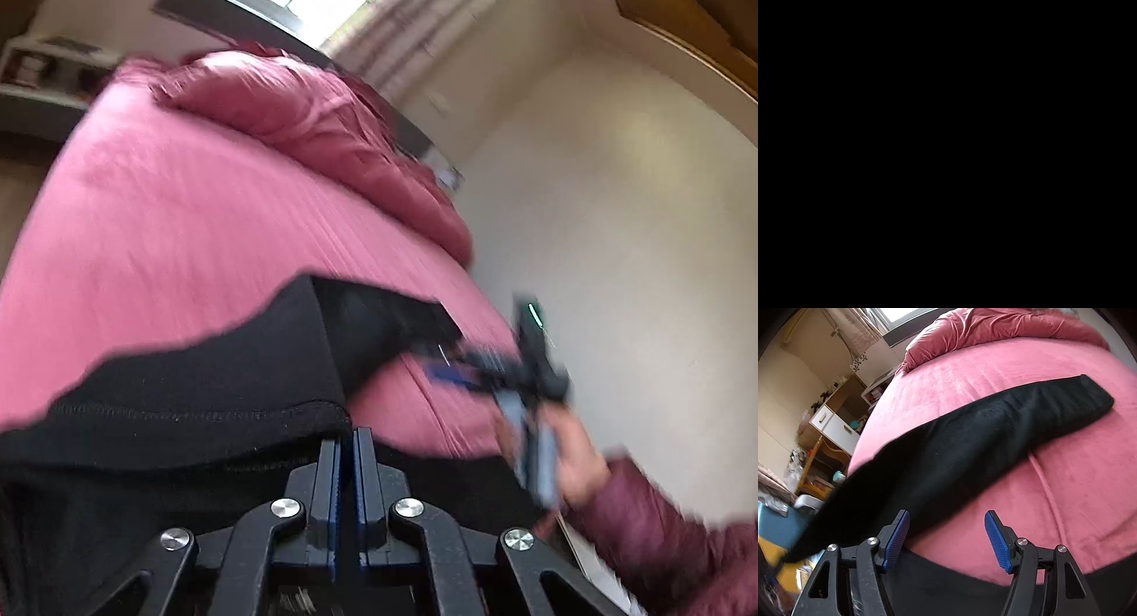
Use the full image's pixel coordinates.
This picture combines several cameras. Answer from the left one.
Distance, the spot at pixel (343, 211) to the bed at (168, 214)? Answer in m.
0.603
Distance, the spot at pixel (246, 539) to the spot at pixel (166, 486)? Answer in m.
0.173
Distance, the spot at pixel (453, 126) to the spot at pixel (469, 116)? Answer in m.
0.153
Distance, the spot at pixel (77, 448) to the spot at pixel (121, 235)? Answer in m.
0.282
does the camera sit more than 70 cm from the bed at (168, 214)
No.
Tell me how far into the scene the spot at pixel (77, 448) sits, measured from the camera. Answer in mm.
160
